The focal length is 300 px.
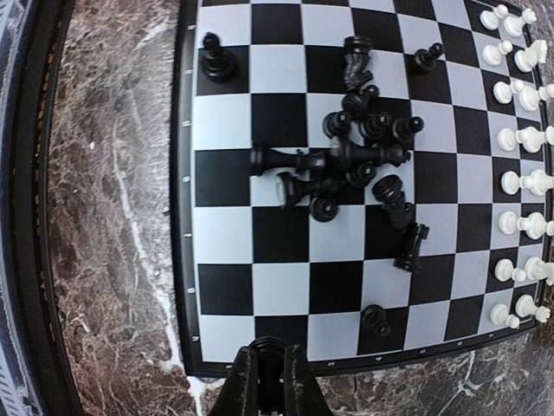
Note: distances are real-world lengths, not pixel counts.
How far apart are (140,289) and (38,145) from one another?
138mm

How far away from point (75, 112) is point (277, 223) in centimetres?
16.2

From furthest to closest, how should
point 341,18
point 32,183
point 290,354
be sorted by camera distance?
point 32,183
point 341,18
point 290,354

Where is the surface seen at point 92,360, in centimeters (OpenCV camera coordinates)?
(-13.8, 11.9, 18.3)

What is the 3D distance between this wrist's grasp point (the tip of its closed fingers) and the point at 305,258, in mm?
75

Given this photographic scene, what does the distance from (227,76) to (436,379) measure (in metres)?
0.264

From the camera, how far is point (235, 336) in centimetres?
16.5

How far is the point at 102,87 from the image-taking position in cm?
17.3

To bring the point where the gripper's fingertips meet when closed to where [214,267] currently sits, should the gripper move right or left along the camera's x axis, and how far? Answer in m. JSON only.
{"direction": "left", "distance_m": 0.031}

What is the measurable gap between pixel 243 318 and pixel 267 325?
1.4 centimetres

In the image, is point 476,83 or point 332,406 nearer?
point 476,83

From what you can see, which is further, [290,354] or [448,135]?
[448,135]

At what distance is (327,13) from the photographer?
0.507ft

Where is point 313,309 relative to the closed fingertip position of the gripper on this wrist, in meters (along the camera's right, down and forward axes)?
(0.025, 0.006, 0.070)

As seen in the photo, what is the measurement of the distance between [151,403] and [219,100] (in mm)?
223

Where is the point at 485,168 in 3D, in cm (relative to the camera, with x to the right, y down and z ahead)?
(14.3, -2.7, 15.9)

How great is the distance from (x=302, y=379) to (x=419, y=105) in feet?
0.531

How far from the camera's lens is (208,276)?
16.2 cm

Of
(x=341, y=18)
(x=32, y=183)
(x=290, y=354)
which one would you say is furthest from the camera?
(x=32, y=183)

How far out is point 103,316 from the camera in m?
0.181

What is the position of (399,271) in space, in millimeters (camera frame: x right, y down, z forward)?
(77, 37, 162)

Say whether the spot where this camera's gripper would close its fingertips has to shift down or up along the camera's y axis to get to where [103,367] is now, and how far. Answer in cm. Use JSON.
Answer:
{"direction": "down", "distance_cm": 7.1}

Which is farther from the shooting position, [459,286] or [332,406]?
[332,406]

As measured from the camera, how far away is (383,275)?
0.163 meters

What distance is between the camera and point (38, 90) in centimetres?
17.3

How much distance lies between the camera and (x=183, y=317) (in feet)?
0.539

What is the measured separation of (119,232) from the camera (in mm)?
178
